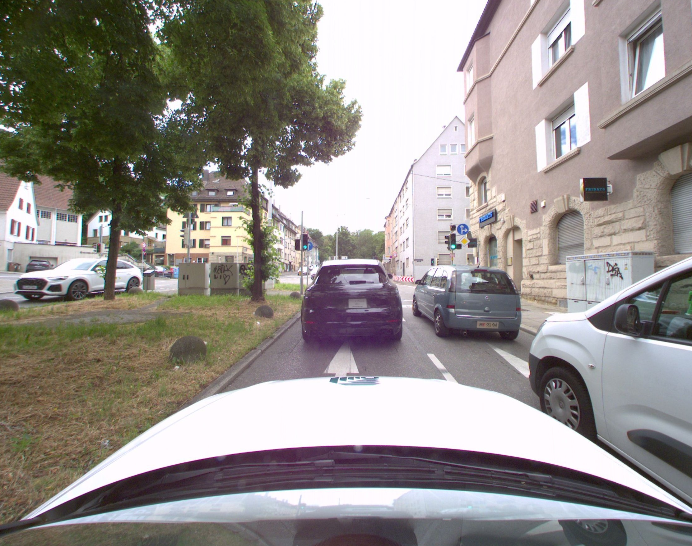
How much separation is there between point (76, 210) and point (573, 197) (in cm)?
1504

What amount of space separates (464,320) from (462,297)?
1.51 ft

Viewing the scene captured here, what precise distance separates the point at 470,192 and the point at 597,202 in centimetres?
986

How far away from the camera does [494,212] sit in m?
14.5

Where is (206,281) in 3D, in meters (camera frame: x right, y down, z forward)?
(-5.86, 0.34, 12.83)

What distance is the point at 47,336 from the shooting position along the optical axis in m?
4.70

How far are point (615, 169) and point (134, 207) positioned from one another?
44.1 ft

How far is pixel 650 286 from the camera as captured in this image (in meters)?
2.13

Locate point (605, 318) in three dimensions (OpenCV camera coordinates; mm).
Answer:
(1829, 313, 2109)

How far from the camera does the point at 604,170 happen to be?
26.5ft

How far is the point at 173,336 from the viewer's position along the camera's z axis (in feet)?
17.8

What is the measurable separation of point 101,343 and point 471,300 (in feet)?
21.4

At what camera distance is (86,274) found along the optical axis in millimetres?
12286

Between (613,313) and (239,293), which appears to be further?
(239,293)

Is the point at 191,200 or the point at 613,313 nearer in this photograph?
the point at 613,313

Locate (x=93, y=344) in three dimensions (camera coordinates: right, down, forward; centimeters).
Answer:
(-378, 105, 463)

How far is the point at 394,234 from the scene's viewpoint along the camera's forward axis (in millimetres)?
53822

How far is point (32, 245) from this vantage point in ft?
113

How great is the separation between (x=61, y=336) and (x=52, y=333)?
22cm

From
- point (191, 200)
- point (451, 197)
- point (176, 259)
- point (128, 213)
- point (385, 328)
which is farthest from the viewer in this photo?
point (176, 259)

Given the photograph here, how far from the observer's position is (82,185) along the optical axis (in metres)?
8.82

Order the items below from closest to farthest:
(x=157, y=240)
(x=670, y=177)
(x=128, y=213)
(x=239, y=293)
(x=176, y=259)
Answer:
1. (x=670, y=177)
2. (x=128, y=213)
3. (x=239, y=293)
4. (x=176, y=259)
5. (x=157, y=240)
